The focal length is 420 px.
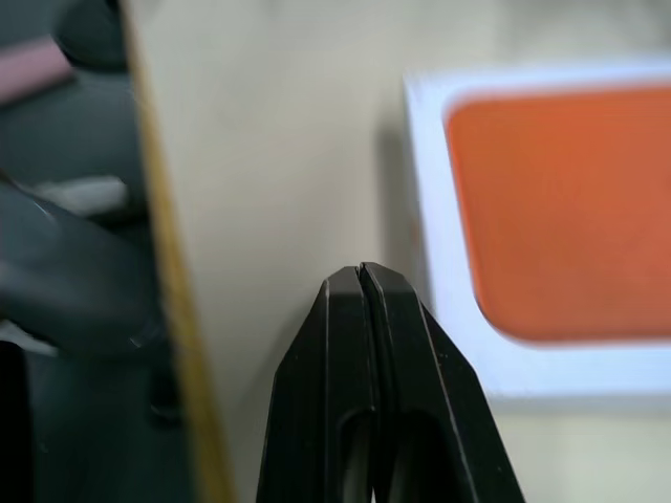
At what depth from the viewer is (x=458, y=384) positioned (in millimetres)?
60

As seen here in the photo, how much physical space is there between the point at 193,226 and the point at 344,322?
81 millimetres

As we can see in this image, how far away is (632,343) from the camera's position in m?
0.087

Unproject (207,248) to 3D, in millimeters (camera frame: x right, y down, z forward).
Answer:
(-38, -1, 126)

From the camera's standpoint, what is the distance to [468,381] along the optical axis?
6.2cm

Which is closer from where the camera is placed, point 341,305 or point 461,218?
point 341,305

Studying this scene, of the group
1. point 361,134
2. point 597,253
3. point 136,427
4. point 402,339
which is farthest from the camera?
point 136,427

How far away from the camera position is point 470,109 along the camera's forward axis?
4.52 inches

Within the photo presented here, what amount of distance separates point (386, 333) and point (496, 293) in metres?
0.040

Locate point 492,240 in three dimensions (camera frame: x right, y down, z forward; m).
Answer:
(0.039, -0.003, 0.098)

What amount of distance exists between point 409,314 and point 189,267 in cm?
7.7

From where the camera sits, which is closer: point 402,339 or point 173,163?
point 402,339

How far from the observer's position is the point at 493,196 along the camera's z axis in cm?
10.3

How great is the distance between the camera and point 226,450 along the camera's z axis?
94 mm

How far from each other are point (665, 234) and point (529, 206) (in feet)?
0.102

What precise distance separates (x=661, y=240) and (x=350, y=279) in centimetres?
7.6

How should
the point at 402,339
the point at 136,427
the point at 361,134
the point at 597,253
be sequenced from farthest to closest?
the point at 136,427 → the point at 361,134 → the point at 597,253 → the point at 402,339

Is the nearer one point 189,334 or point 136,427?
point 189,334

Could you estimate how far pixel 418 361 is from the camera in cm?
6.2

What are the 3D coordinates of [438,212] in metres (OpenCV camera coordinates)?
(0.027, -0.010, 0.102)

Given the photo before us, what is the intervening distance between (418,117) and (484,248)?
0.140 feet

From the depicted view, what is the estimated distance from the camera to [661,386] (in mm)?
83

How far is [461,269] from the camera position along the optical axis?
96 millimetres
